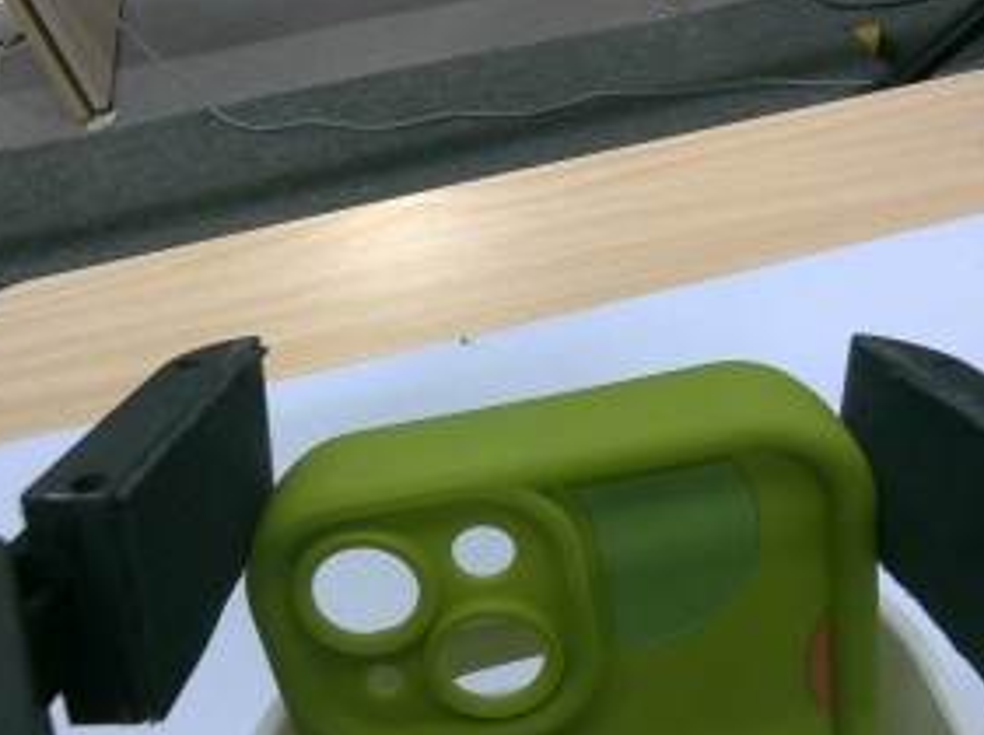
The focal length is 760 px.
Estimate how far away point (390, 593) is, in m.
0.207
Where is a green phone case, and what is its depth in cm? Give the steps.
Location: (562, 568)
Edges: (253, 554), (873, 554)
Size in pixels = 873 − 253 = 620 px
Real size ≈ 6.8 cm
Depth = focal length × real size / size in pixels = 760 × 6.8 / 620 = 8.3 cm
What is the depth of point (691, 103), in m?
1.371
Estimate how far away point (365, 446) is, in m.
0.088
